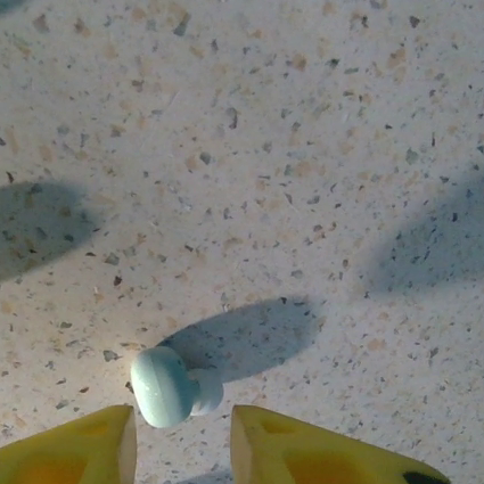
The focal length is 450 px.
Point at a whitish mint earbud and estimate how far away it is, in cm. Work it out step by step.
Position in the image: (158, 388)
Endpoints: (161, 345), (189, 417)
Apparent size = √((189 - 161)² + (417 - 345)²) = 77 px
Physical size ≈ 1.9 cm
Depth = focal length × physical size / apparent size = 450 × 1.9 / 77 = 11.1 cm
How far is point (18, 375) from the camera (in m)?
0.109
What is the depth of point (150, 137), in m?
0.096
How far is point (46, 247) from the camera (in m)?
0.099
